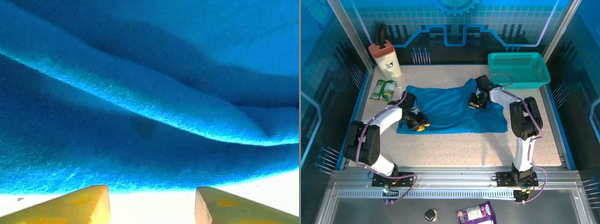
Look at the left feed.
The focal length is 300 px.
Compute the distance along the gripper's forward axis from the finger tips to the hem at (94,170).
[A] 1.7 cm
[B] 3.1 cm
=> B
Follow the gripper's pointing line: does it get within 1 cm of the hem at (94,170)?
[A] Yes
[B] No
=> B
